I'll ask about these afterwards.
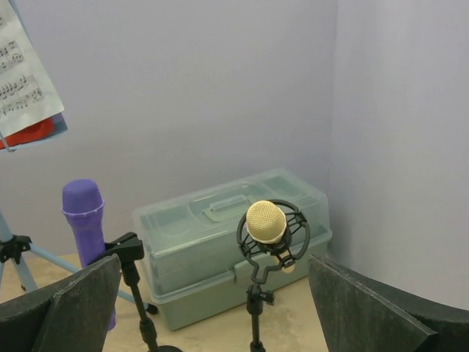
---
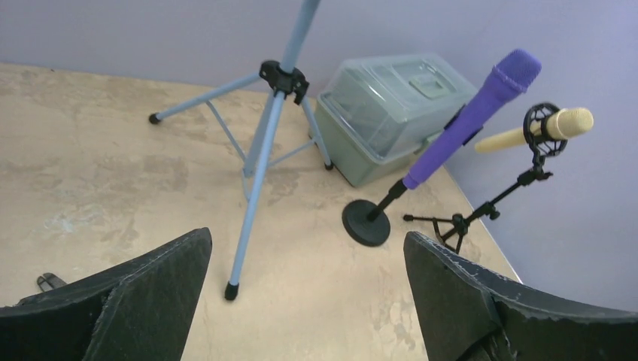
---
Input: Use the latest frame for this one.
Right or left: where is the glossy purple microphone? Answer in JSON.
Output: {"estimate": "right"}
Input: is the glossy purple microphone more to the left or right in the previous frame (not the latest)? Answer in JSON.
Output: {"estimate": "left"}
